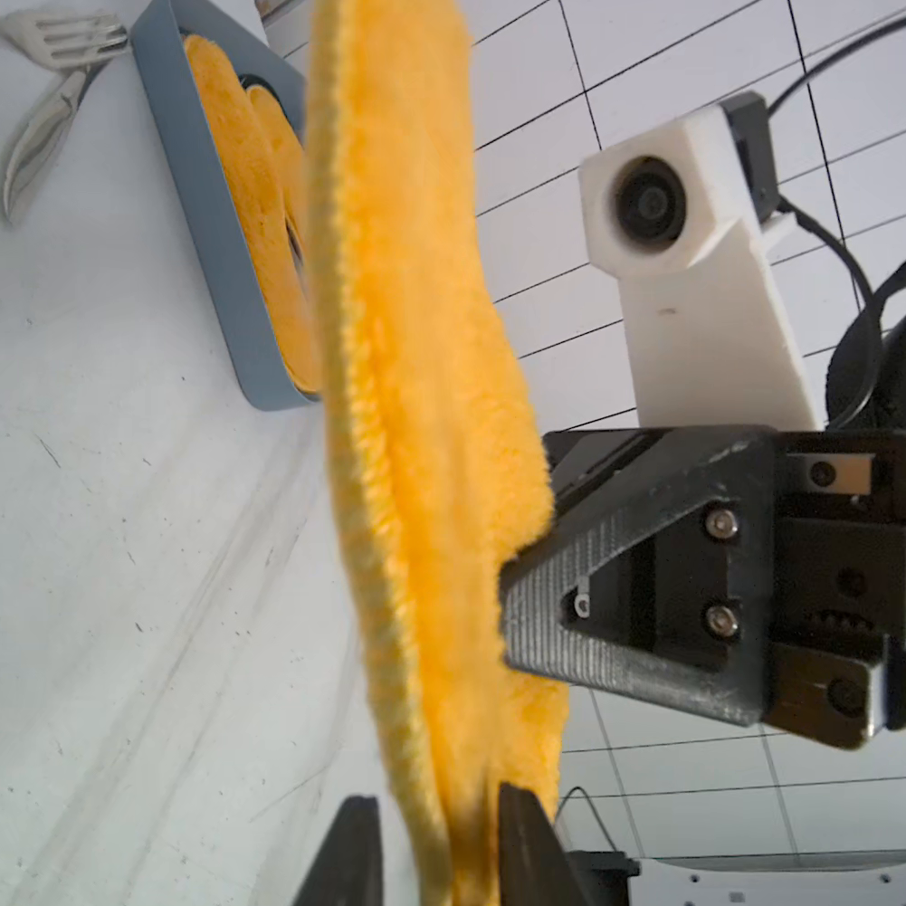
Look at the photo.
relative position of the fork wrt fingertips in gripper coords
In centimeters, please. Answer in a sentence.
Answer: For the tool tip to get to the fork, move it 20.0 centimetres left, 13.6 centimetres up and 34.4 centimetres forward.
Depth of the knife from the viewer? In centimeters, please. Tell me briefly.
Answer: Measured from the camera, the knife is 31.3 centimetres away.
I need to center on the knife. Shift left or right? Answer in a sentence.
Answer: The lateral correction needed for the knife is to the left.
